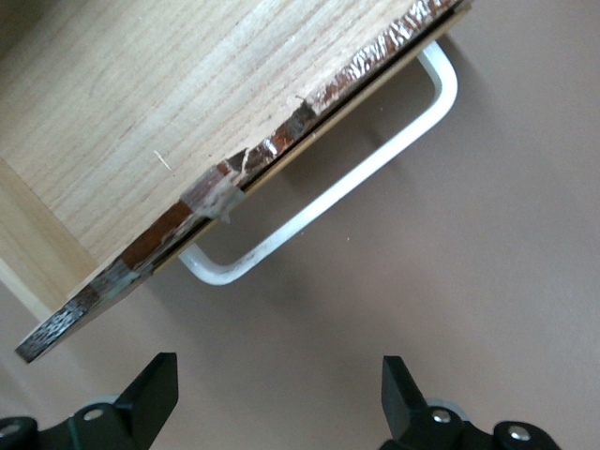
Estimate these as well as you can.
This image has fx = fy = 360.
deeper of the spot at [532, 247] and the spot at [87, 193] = The spot at [532, 247]
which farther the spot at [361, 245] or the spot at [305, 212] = The spot at [361, 245]
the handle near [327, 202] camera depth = 19.4 cm
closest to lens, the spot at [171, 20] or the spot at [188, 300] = The spot at [171, 20]
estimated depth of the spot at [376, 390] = 35.5 cm
